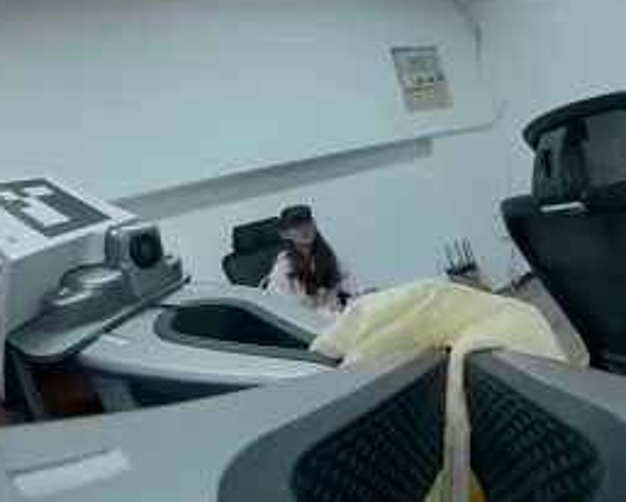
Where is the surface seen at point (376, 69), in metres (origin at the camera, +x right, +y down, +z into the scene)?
(0.414, -1.361, 2.576)

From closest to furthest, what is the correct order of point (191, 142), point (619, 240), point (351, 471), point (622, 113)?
1. point (351, 471)
2. point (622, 113)
3. point (619, 240)
4. point (191, 142)

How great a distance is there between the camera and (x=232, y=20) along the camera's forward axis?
2349 mm

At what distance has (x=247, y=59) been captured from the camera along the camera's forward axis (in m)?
2.38

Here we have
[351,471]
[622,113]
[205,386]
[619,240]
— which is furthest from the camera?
[619,240]

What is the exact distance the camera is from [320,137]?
251.3cm

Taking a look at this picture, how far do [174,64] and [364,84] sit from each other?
1312 mm

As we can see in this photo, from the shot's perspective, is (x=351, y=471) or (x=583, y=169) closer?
(x=351, y=471)

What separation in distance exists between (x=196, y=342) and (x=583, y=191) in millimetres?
501

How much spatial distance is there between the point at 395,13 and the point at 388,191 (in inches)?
58.93

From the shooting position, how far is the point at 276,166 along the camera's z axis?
99.10 inches

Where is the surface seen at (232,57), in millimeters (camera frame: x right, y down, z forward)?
(-603, -1242, 2364)

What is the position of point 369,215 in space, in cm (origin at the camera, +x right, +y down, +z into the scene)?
(39.0, -24.7, 266.0)

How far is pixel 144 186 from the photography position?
7.562 ft

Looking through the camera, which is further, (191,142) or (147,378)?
(191,142)

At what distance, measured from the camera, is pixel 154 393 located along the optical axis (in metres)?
0.14

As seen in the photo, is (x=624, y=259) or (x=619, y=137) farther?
(x=624, y=259)

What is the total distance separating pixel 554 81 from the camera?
2100mm

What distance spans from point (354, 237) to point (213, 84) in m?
1.39

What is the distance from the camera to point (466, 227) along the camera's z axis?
110.36 inches

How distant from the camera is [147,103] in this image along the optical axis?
2.28m

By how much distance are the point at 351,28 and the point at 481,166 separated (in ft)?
5.11

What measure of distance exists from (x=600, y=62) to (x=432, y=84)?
1349 millimetres
